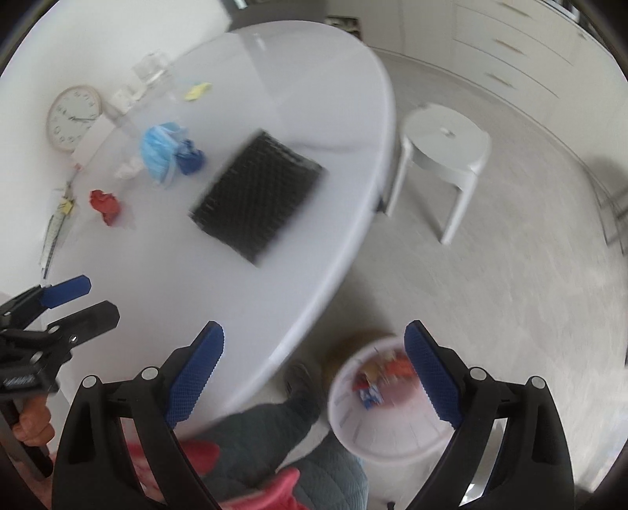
Q1. Give the pixel coordinates of the white stool.
A1. (444, 145)

Q2. Find the light blue face mask and give the pixel.
A2. (159, 148)

Q3. Find the white trash bin and give the pixel.
A3. (345, 423)

Q4. Give the pixel coordinates of the yellow scrap.
A4. (198, 91)

